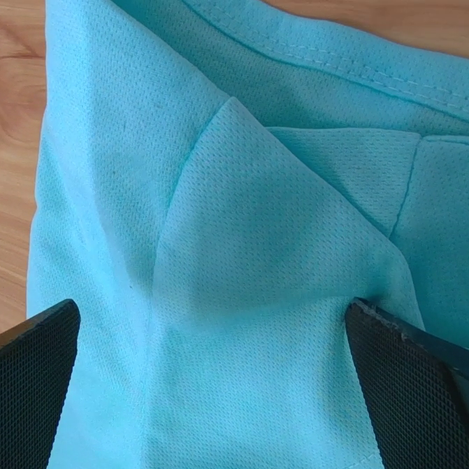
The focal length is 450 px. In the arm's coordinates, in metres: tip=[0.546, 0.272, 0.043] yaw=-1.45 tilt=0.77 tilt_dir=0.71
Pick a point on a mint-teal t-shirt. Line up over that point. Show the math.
Mint-teal t-shirt: at (296, 166)
Spot straight below the gripper: (217, 299)
Offset right in the picture ≈ 0.023 m
Offset up in the picture ≈ 0.043 m
Picture right, in the arm's axes = (cos(yaw), sin(yaw)) = (cos(-1.45), sin(-1.45)) = (0.121, -0.993)
Picture up, in the arm's axes = (-sin(yaw), cos(yaw)) = (0.993, 0.121)
Move = offset right × picture right + offset up × picture up = 0.023 × (0.121, -0.993) + 0.043 × (0.993, 0.121) = (0.045, -0.018) m
Target = tip + move = (0.546, 0.272) + (0.045, -0.018) = (0.591, 0.254) m
Length of the move = √(0.045² + (-0.018)²) = 0.048 m
Lined up before the move (within 0.02 m)? 0.048 ≥ 0.02, so no
